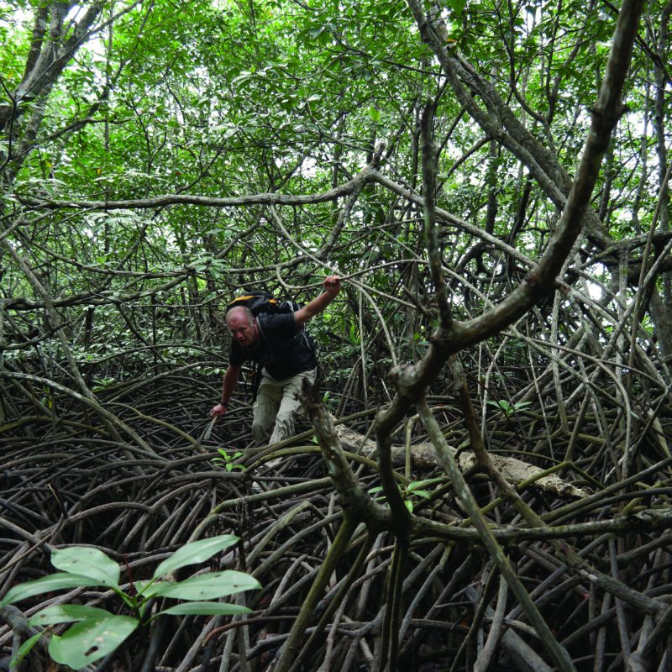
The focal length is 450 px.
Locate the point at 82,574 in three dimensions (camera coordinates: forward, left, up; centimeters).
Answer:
(65, 37, -35)

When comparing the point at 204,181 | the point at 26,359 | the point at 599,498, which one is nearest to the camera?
the point at 599,498

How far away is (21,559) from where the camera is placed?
1613 mm

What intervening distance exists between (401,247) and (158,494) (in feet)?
7.02

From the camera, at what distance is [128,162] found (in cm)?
462

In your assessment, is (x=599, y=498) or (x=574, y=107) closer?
(x=599, y=498)

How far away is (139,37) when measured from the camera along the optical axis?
379 cm

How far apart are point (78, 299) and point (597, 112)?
3276mm

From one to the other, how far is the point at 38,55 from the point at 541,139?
406cm

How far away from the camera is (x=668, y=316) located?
275 cm

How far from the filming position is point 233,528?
163 centimetres

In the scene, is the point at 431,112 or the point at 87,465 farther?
the point at 87,465

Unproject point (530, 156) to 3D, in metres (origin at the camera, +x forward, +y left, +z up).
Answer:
(2.33, -1.02, 0.94)

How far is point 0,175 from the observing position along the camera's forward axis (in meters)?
3.11

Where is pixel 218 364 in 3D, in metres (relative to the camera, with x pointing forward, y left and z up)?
(3.96, 1.04, -0.26)

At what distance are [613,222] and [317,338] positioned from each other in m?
3.83

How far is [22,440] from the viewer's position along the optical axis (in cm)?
275

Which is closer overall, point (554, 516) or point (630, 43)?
point (630, 43)

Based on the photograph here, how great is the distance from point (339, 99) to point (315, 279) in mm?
1492

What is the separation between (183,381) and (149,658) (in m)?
3.49

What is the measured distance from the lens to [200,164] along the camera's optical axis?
12.3 feet

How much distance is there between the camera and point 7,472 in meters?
2.33

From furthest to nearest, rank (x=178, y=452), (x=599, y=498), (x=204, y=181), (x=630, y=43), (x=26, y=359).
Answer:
(x=204, y=181) → (x=26, y=359) → (x=178, y=452) → (x=599, y=498) → (x=630, y=43)
